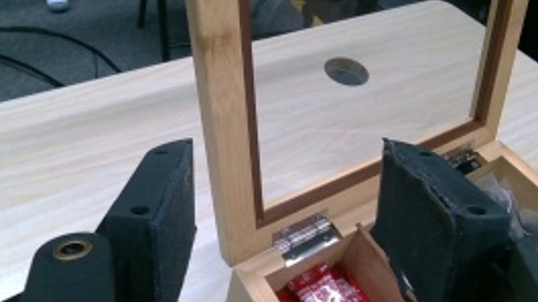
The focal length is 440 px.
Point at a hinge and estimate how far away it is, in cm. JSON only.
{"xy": [301, 240], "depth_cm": 24.9}
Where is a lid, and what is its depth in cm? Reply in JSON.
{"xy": [392, 59], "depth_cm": 25.1}
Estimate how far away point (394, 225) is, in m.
0.097
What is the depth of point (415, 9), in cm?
24.5
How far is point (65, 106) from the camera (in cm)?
39.9
